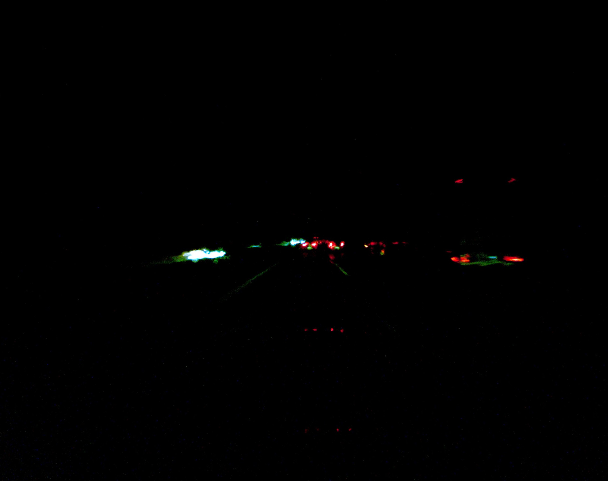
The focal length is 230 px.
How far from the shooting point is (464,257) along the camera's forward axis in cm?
971

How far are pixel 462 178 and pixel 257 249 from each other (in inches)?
546

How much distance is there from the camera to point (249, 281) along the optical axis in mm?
8692

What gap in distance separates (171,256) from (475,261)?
11672mm

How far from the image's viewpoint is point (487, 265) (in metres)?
8.67

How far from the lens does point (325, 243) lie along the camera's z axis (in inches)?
2138

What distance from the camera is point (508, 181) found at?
8757 mm

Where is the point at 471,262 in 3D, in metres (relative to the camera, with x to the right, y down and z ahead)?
(6.27, 0.90, 8.74)

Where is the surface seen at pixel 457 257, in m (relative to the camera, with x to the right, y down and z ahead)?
(6.21, 0.77, 9.49)

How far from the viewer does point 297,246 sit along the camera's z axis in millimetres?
29844

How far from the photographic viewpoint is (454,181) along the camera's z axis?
32.0ft

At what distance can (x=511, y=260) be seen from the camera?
8.73m

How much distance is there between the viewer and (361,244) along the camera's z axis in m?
54.5

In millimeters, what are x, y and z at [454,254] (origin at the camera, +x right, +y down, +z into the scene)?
(6159, 620, 9575)
